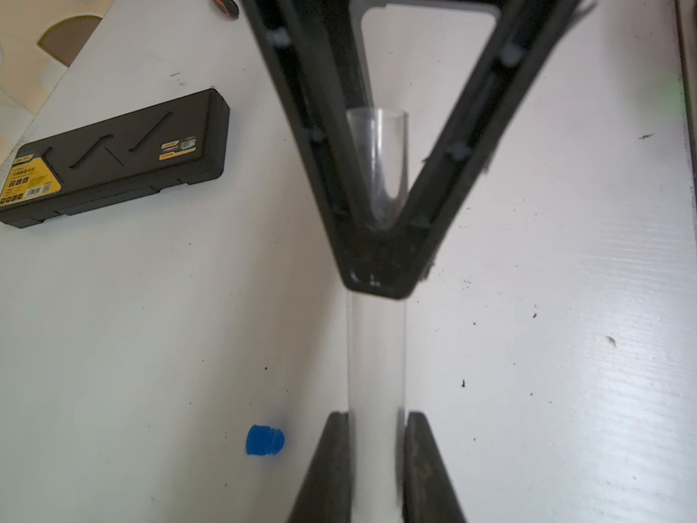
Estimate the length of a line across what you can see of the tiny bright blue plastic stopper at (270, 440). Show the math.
Real size ≈ 2.4 cm
Edge pixels: (246, 440), (285, 440)
Apparent size = 285 - 246 = 39 px
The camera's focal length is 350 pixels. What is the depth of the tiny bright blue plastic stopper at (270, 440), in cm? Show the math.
Depth = focal length × real size / apparent size = 350 × 2.4 / 39 = 21.5 cm
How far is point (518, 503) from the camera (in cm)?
19.0
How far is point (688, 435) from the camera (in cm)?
18.6
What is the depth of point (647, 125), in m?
0.26
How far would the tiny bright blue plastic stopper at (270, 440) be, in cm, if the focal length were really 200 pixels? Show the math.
Depth = focal length × real size / apparent size = 200 × 2.4 / 39 = 12.3 cm
